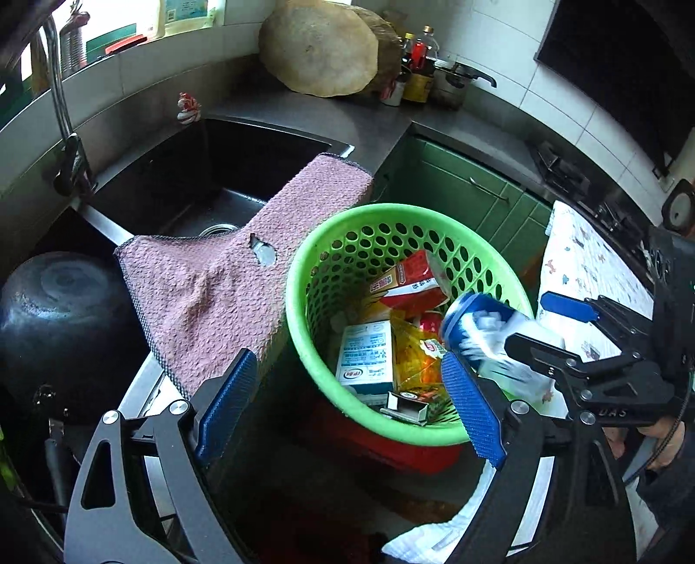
### Point to a green perforated basket, then give the depth in millimetres.
[313, 265], 264 mm

### Estimate the real-world distance between the spot at [474, 169] and the red carton located at [408, 282]. Roughly is fine.
540 mm

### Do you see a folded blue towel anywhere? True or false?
false

### Can you tell me whether the spot at [526, 367] or the spot at [534, 365] is closer to the camera?
the spot at [534, 365]

### how far away is the dark sink located at [196, 174] from the camera in this shot
Roughly is fine.
515 mm

### Compared with the spot at [488, 433], is the spot at [185, 188] closer to the camera? True or false?
false

### Where in the image do you see the yellow wrapper, and how far from the camera (in millimetres)?
[413, 356], 303 mm

